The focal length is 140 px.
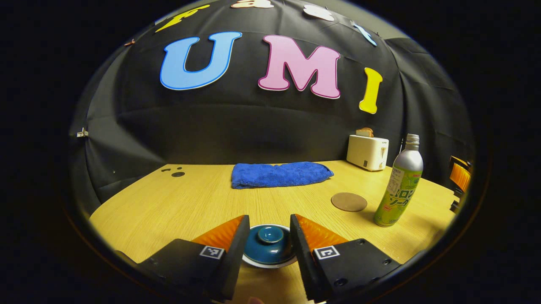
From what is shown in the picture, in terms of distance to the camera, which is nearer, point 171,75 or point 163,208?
point 163,208

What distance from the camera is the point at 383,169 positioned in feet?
1.674

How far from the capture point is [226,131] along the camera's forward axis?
482mm

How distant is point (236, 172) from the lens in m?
0.409

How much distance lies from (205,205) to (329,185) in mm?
341

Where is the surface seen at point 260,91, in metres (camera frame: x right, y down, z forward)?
(-0.033, -0.266, 0.436)

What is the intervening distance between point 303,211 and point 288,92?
451 mm

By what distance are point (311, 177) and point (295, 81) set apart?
397 mm

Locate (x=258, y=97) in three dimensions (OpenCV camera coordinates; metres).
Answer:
(-0.043, -0.242, 0.446)

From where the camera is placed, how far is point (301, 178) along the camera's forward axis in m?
0.391

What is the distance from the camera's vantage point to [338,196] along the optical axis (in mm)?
294

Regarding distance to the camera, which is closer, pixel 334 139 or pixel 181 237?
pixel 181 237

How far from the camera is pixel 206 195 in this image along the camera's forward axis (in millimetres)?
295

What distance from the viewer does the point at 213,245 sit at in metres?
0.073

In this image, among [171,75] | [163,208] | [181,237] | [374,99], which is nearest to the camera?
[181,237]

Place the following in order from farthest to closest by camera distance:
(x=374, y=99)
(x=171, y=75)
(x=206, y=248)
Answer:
1. (x=374, y=99)
2. (x=171, y=75)
3. (x=206, y=248)

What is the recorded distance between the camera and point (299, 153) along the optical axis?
57.9 centimetres

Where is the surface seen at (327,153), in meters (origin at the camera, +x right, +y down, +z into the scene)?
(0.276, -0.015, 0.607)

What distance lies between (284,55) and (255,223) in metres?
0.601

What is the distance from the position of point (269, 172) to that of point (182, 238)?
319mm

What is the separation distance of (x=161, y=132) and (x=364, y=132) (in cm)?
89.1

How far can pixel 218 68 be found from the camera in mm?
365

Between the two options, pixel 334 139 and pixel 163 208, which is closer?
pixel 163 208
